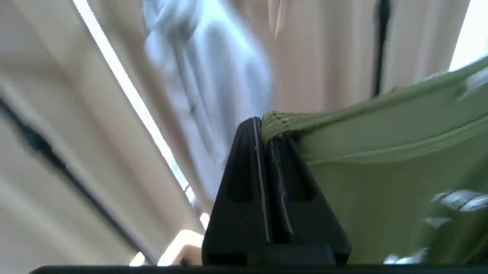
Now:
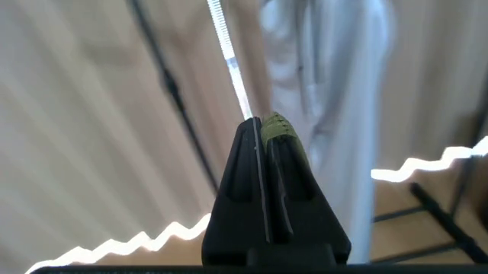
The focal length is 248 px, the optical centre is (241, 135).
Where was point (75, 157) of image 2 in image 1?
out of view
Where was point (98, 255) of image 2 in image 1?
out of view
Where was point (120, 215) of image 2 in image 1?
out of view
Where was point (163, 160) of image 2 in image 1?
[64, 215]
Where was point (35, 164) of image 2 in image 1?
out of view
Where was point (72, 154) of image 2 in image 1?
out of view
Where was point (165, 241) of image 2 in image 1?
out of view
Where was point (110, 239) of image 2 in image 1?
out of view
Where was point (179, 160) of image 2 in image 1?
[86, 212]
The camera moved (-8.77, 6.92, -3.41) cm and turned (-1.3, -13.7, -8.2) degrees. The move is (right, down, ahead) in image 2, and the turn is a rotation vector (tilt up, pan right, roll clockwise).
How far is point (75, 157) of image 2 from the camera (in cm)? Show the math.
Match in image 1: out of view, so can't triangulate
Estimated depth ~ 80.0 cm
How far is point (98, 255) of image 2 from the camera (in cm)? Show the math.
Match in image 1: out of view, so can't triangulate
Estimated depth ~ 112.6 cm
